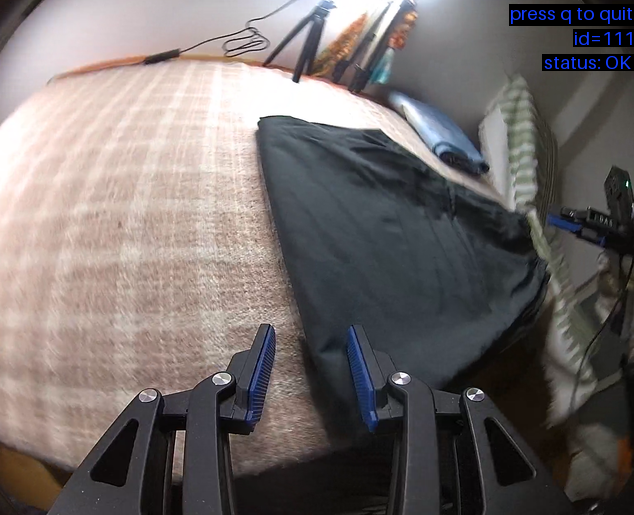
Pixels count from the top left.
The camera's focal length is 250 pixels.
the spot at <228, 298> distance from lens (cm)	19
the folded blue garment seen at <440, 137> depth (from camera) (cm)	44
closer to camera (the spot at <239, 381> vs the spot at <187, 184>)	spot at <239, 381>
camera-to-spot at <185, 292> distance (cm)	18
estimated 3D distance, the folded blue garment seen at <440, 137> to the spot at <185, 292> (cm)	52
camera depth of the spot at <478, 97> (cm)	57
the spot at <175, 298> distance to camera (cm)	18
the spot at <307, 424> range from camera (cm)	11
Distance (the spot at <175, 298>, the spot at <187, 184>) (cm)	15
